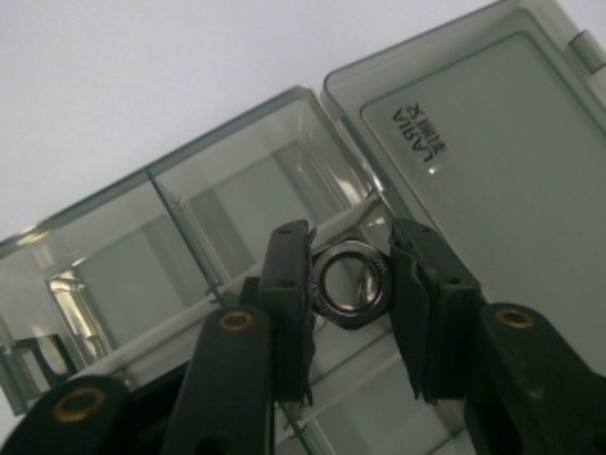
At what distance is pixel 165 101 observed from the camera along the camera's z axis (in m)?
0.19

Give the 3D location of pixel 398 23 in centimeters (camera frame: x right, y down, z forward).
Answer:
(4.8, -10.3, 20.6)

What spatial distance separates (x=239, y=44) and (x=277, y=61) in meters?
0.02

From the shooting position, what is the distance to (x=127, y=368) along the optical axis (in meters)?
0.17

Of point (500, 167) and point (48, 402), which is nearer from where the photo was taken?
point (48, 402)

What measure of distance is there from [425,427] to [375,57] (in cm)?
15.9

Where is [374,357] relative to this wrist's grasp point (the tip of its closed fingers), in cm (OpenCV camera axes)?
(1.8, 4.8, 6.0)

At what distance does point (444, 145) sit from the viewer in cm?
18.0

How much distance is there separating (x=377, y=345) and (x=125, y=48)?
17.8 cm

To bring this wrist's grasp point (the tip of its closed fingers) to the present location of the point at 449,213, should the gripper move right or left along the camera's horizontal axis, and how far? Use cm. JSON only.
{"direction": "right", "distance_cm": 5.1}

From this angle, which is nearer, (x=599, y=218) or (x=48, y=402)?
(x=48, y=402)

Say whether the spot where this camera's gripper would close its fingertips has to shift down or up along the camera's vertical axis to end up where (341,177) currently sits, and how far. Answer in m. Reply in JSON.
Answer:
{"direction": "up", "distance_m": 0.029}

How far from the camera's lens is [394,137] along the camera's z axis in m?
0.18

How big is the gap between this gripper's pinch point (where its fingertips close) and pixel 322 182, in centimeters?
7.7

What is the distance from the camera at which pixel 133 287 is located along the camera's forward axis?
172mm

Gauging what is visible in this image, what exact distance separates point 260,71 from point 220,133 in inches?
2.49

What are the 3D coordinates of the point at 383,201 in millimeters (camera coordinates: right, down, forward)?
(30, -10, 154)

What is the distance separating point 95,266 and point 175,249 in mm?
33

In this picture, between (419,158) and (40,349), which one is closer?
(40,349)

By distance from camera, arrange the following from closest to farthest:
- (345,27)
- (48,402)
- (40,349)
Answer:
(48,402) → (40,349) → (345,27)

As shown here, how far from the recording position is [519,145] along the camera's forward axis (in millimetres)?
188

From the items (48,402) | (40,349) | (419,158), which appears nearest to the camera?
(48,402)

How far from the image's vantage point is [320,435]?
0.542 feet

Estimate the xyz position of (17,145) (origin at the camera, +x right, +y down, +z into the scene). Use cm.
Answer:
(-12.5, -3.6, 18.2)

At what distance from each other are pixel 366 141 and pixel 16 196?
151 mm

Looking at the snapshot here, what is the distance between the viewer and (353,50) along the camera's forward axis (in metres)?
0.20

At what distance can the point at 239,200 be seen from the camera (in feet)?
0.60
